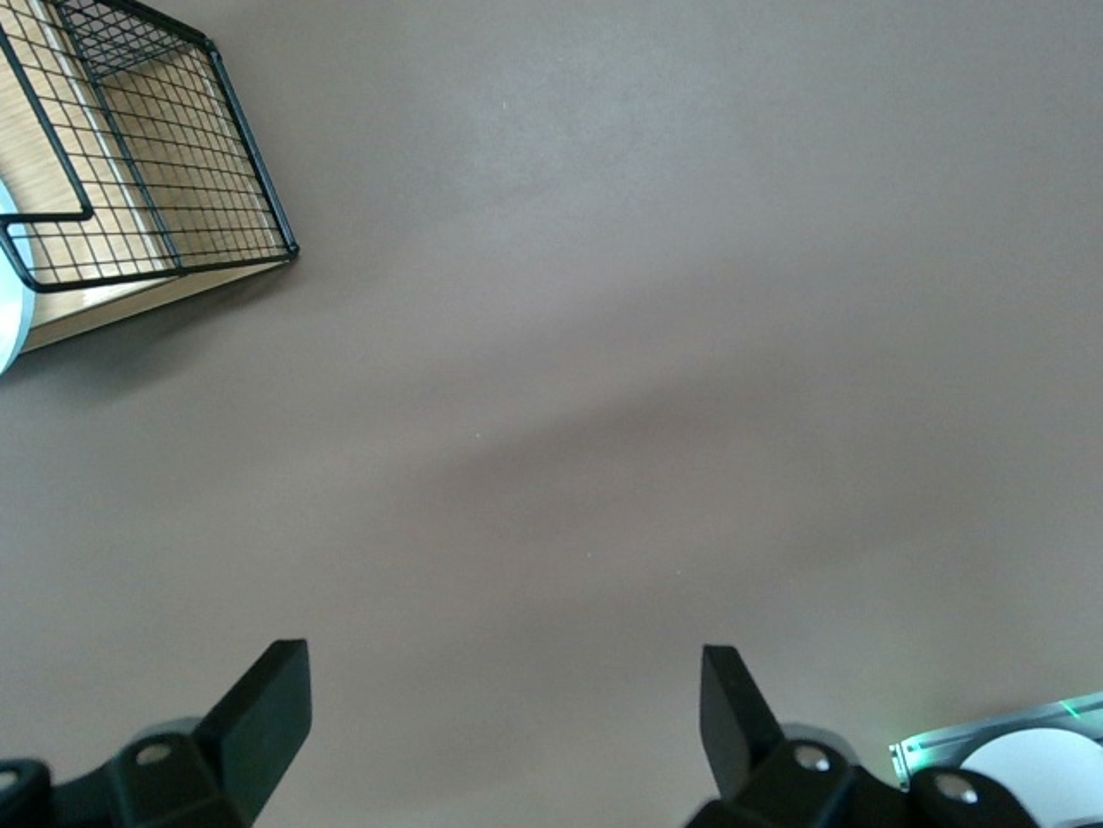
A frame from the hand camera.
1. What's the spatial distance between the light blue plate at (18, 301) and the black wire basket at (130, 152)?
approximately 9.9 cm
